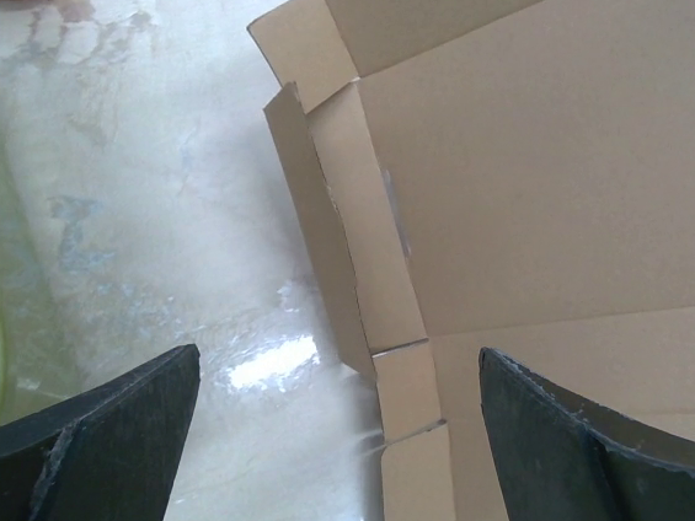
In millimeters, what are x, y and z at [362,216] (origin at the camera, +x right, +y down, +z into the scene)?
(10, -28, 315)

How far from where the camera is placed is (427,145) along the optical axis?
299 millimetres

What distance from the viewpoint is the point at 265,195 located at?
36.3 cm

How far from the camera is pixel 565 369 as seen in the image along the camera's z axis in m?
0.27

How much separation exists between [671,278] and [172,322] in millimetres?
296

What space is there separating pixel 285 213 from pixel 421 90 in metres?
0.13

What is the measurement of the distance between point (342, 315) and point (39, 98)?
0.27 meters

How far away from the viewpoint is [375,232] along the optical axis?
317 mm

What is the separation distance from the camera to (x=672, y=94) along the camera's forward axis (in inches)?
9.20

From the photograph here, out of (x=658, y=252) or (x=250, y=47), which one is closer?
(x=658, y=252)

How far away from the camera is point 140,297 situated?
0.32 metres

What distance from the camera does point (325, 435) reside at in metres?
0.32

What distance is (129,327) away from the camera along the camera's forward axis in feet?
1.02

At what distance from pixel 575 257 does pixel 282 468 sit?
221 millimetres

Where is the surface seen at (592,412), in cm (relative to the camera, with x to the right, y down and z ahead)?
(4.8, 3.0, 9.0)

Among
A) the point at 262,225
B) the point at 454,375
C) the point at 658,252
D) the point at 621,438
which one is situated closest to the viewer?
the point at 621,438

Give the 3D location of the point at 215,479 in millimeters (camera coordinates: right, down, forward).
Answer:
(-82, 136, 293)

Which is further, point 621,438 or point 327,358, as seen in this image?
point 327,358

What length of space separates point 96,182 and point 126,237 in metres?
0.05

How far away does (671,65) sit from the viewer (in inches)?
9.15

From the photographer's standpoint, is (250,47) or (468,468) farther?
(250,47)

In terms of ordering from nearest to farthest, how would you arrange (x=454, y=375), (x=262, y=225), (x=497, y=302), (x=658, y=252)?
1. (x=658, y=252)
2. (x=497, y=302)
3. (x=454, y=375)
4. (x=262, y=225)
